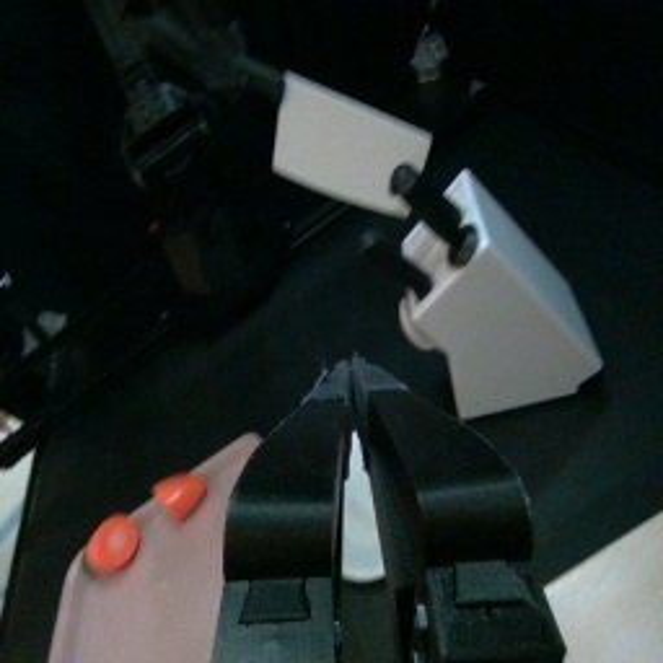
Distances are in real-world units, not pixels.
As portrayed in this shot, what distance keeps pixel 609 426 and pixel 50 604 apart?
507mm

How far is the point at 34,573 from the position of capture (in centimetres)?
42.1

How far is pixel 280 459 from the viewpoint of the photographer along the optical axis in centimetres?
8.5

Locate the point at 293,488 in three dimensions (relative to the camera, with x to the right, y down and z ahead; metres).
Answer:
(-0.007, 0.022, 0.076)

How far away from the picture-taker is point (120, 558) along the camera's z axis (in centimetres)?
37.2

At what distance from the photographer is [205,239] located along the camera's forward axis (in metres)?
0.51

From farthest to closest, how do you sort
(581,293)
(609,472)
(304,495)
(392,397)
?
(581,293) > (609,472) > (392,397) > (304,495)

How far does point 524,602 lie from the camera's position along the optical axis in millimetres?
67

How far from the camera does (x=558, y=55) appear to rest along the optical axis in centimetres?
46.6

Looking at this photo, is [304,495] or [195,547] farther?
[195,547]

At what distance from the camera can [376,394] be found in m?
0.11

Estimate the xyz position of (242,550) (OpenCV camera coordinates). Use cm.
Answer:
(-1.6, 2.9, 7.1)

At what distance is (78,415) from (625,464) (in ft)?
2.03

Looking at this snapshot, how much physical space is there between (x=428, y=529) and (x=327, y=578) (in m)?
0.02

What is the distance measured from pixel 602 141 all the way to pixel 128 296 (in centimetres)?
67.5

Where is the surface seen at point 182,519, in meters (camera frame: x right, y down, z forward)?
(-0.142, 0.134, 0.382)

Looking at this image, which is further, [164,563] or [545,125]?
[545,125]

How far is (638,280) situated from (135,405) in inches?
21.92

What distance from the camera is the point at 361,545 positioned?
30.5 centimetres

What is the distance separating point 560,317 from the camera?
280mm

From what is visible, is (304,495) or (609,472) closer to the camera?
(304,495)

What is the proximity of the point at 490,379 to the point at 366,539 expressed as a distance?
0.13 m

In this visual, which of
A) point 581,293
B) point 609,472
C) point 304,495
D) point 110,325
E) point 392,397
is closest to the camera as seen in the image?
point 304,495
